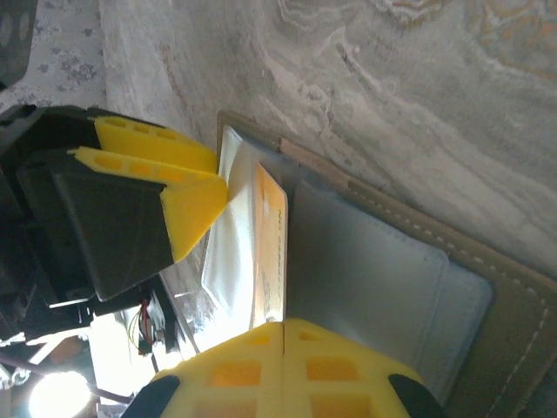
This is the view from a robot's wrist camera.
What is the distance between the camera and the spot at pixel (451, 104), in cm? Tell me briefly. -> From where the picture was taken, the spot at pixel (451, 104) is about 7.6 cm away.
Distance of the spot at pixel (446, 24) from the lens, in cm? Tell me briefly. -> The z-distance from the camera to the spot at pixel (446, 24) is 7.4 cm.
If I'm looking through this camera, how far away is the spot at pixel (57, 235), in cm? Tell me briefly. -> Measured from the camera, the spot at pixel (57, 235) is 12.8 cm away.
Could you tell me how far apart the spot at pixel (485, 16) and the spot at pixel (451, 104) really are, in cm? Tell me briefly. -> From the spot at pixel (485, 16) to the spot at pixel (451, 104) it is 1.8 cm.
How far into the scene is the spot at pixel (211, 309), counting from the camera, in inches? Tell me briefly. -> The spot at pixel (211, 309) has a depth from the camera of 9.4 in.
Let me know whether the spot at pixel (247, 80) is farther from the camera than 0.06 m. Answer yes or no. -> yes
